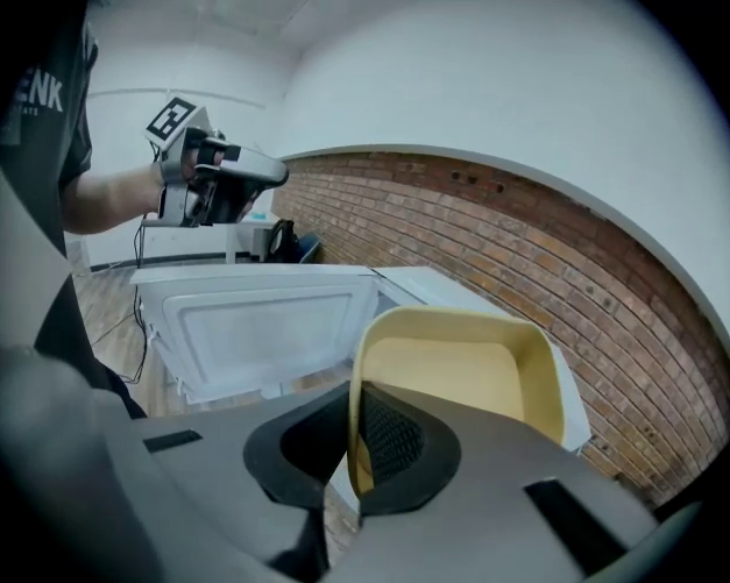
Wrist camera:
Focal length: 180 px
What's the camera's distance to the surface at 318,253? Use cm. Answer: ~138.4 centimetres
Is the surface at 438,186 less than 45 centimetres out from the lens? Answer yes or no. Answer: no
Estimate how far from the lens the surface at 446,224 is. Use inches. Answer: ~27.3 inches
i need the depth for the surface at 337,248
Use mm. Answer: ~1214 millimetres
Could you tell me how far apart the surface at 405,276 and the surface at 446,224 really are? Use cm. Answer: ~49.9 centimetres
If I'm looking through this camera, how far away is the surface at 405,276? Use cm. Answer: ~36.1 centimetres
